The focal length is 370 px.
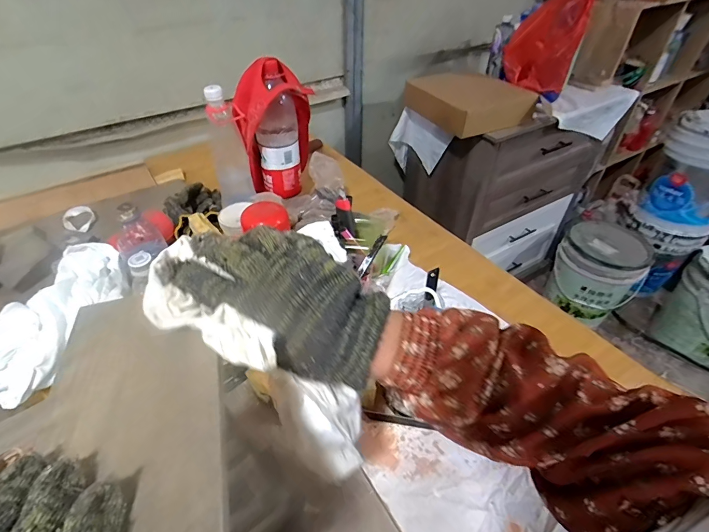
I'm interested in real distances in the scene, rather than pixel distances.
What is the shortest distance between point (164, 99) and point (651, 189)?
68.26 inches

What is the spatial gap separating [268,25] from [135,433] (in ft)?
3.740

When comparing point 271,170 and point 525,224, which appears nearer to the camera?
point 271,170

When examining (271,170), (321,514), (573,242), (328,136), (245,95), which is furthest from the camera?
(573,242)

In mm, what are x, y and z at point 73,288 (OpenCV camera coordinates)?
(-391, 31, 486)

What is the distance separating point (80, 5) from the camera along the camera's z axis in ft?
2.633

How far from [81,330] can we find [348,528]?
0.341 m

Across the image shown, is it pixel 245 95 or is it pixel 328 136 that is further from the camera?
pixel 328 136

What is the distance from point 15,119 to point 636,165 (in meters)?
2.650

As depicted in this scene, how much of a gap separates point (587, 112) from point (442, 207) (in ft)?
1.758

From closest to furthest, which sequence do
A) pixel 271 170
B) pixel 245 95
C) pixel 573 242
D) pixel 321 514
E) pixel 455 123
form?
1. pixel 321 514
2. pixel 245 95
3. pixel 271 170
4. pixel 455 123
5. pixel 573 242

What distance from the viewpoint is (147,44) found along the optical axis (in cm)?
90.7

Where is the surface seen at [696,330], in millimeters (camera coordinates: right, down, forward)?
(1254, 237, 1462)

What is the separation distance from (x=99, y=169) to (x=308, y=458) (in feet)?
3.413

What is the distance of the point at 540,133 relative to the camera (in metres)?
1.215

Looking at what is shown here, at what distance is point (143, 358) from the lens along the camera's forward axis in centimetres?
21.6

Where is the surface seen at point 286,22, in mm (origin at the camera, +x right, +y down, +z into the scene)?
(-197, -697, 1043)

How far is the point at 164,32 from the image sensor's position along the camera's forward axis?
90.8 cm

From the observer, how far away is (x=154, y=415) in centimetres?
19.2

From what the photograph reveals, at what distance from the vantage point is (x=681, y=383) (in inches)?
58.24

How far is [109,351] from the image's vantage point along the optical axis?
221mm

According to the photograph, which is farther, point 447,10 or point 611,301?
point 611,301

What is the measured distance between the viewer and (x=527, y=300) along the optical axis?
64.6 cm
